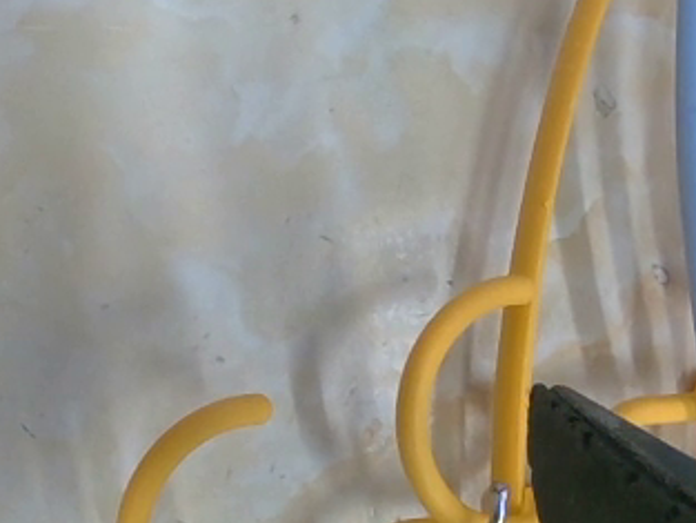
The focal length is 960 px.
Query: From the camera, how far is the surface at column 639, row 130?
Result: 0.255 m
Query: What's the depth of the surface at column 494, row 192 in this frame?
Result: 0.242 m
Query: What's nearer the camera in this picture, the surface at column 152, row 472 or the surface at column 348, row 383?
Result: The surface at column 152, row 472
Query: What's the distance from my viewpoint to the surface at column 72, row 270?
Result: 0.207 m
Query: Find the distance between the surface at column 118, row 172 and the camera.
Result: 0.210 m
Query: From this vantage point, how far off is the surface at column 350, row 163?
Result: 0.229 m
